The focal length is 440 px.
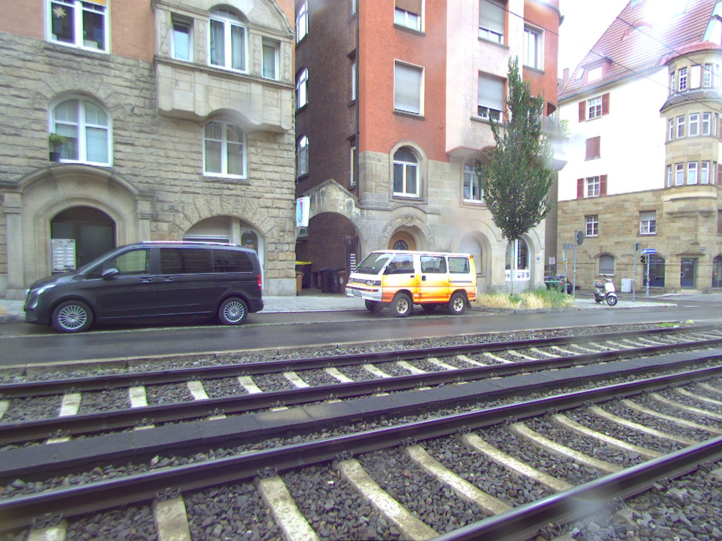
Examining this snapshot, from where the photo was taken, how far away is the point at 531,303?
16.1 meters

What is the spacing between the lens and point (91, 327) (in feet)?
31.0

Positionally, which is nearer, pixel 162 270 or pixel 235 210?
pixel 162 270

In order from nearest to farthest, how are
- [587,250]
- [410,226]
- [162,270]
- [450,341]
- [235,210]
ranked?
[450,341] → [162,270] → [235,210] → [410,226] → [587,250]

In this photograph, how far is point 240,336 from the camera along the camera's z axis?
8837mm

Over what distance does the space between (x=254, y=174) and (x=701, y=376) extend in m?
13.5

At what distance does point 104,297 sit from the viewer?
9.49 meters

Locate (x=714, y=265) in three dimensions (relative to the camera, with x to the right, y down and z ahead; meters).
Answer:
(27.46, -0.36, 33.58)

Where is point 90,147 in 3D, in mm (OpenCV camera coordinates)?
(-8172, -3587, 13752)

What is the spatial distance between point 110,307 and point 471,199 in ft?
52.7

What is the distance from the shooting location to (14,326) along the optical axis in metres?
9.38

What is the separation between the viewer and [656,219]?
3304 cm

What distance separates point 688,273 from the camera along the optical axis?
107ft

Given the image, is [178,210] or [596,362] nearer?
[596,362]

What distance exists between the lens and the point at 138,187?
13608 mm

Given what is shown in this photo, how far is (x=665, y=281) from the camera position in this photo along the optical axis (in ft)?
107

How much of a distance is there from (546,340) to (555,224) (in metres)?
35.0

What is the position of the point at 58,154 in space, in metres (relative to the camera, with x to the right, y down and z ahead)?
(-8.96, -3.31, 13.51)

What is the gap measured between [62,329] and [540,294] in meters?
15.1

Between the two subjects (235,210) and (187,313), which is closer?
(187,313)

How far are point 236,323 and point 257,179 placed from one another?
665 cm

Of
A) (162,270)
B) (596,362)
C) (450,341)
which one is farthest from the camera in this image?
(162,270)

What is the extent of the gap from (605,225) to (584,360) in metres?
33.8
